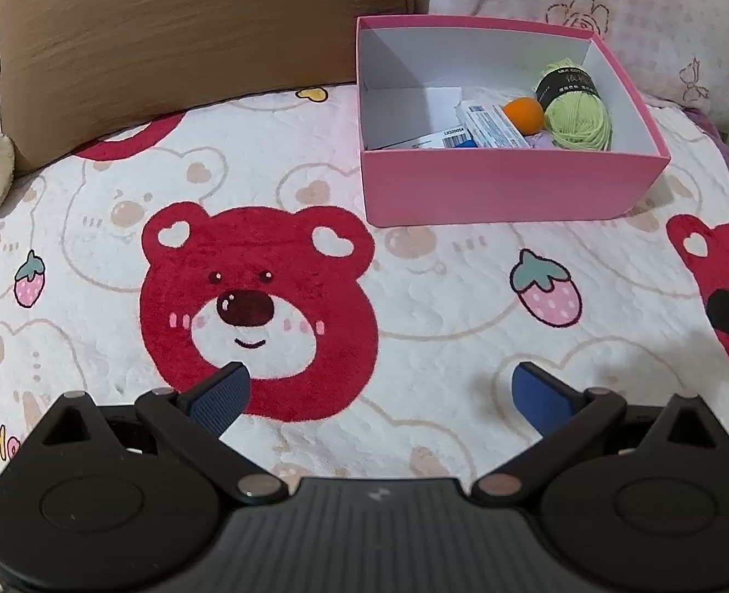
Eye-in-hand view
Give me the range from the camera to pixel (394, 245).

Roughly 387 millimetres.

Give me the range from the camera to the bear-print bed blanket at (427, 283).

Roughly 370 millimetres.

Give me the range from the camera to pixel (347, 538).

Roughly 51 millimetres.

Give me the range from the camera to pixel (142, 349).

Roughly 352 millimetres.

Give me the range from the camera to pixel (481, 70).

Roughly 431 millimetres.

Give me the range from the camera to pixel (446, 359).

Roughly 341 millimetres.

